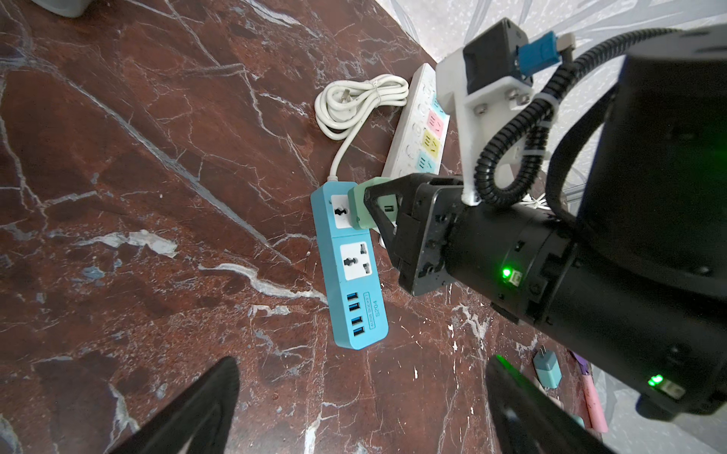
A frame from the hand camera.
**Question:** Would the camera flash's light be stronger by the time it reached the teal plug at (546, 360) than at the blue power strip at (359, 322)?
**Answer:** no

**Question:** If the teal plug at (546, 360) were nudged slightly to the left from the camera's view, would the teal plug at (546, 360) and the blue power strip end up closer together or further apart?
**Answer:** closer together

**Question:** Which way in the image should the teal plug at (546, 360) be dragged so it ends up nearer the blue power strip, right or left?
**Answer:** left

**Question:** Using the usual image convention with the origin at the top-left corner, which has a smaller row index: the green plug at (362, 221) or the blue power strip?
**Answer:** the green plug

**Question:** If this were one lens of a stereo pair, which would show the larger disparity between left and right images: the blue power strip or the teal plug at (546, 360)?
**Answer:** the blue power strip

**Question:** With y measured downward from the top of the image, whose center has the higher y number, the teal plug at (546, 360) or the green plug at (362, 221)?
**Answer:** the teal plug

